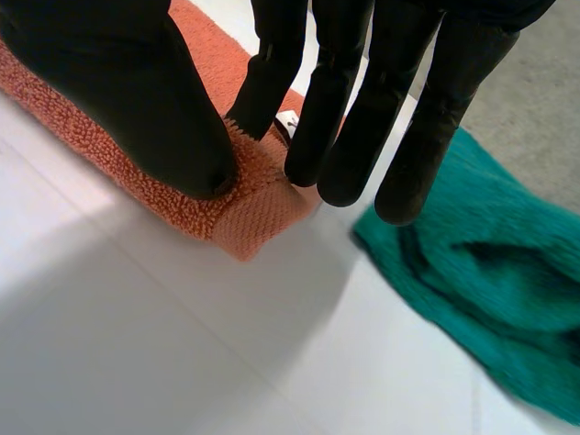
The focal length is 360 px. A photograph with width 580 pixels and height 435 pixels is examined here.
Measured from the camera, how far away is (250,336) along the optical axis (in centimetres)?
13.5

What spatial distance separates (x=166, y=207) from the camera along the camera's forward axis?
0.131 meters

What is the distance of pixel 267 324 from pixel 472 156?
0.212 metres

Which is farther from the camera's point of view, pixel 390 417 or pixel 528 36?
pixel 528 36

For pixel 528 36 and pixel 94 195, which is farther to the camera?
pixel 528 36

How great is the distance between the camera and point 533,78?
0.494 meters

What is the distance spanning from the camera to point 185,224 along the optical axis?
0.130m

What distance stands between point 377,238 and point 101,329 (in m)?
0.133

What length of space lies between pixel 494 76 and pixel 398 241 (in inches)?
17.79

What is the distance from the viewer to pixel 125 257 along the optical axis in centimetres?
12.7

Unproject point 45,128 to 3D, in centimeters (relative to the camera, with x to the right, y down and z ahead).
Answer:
(-9.4, -3.4, 13.6)

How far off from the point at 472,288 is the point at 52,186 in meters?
0.185

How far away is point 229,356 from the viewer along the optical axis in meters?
0.127

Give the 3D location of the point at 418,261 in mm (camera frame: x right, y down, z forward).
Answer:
(66, 22, 187)

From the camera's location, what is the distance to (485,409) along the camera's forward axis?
17.4 cm

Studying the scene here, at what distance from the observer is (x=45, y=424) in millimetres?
93

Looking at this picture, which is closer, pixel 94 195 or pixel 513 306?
pixel 94 195

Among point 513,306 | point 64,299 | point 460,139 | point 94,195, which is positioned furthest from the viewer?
point 460,139

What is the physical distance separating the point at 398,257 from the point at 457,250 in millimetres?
28

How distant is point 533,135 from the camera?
52.3 centimetres

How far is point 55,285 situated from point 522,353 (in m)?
0.211

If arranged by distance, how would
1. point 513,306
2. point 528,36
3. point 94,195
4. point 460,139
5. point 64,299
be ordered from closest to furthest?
point 64,299 < point 94,195 < point 513,306 < point 460,139 < point 528,36

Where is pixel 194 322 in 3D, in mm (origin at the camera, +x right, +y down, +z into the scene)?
(-34, 37, 128)
